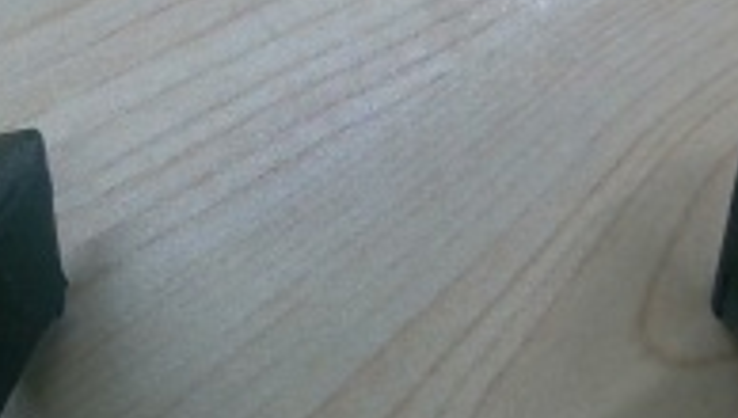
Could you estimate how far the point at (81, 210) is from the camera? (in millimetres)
108 mm
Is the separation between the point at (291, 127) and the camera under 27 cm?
Yes
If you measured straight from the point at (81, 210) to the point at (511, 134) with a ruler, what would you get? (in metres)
0.059 m
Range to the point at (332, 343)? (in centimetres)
10.3 cm
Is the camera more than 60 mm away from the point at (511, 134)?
Yes
